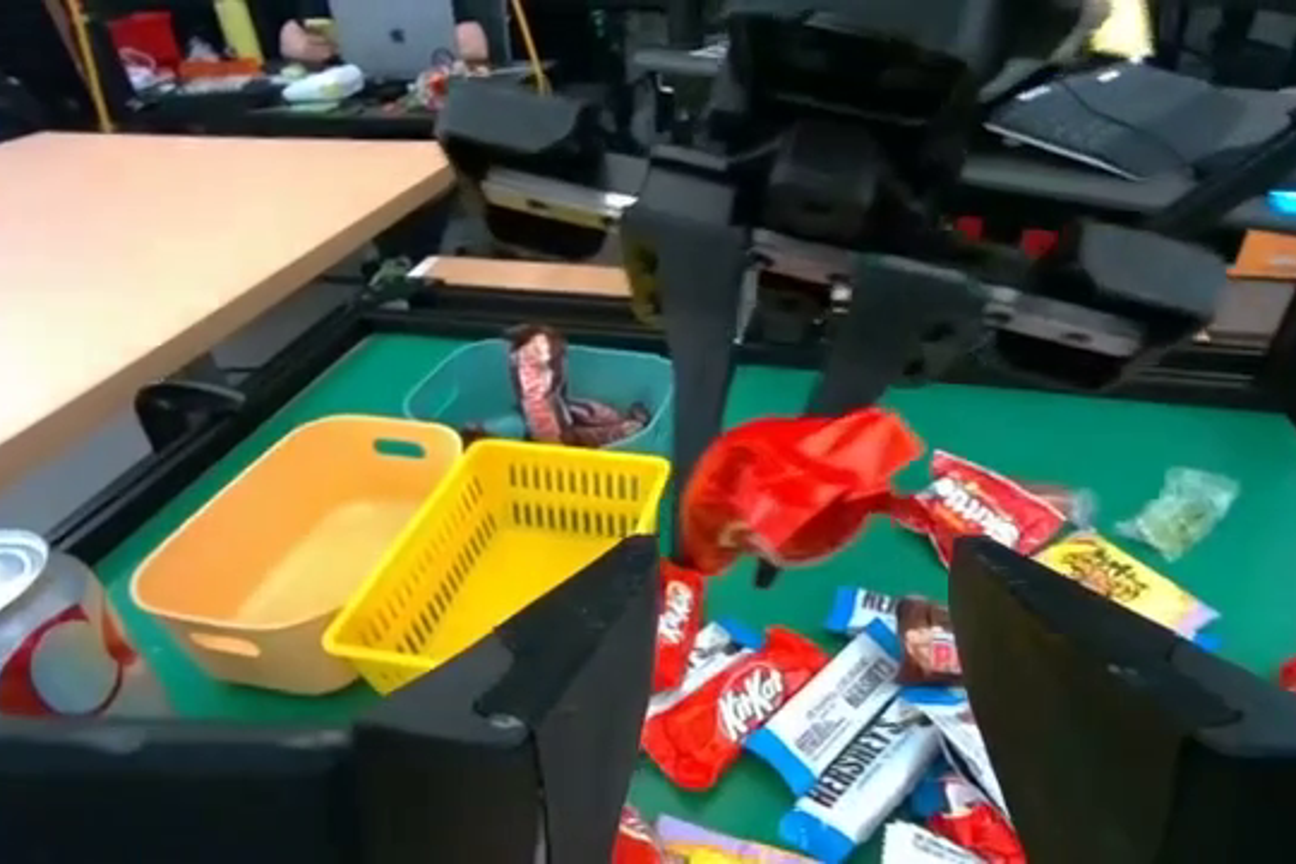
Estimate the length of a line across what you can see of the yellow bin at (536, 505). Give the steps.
Physical size ≈ 16.6 cm
Edges: (325, 638), (617, 453)
Apparent size = sqrt((617 - 325)^2 + (638 - 453)^2) = 346 px
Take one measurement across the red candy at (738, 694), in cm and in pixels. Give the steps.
Physical size ≈ 8.9 cm
Edges: (663, 770), (798, 635)
Apparent size = sqrt((798 - 663)^2 + (770 - 635)^2) = 191 px
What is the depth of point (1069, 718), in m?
0.073
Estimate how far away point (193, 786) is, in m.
0.037
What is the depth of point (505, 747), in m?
0.055
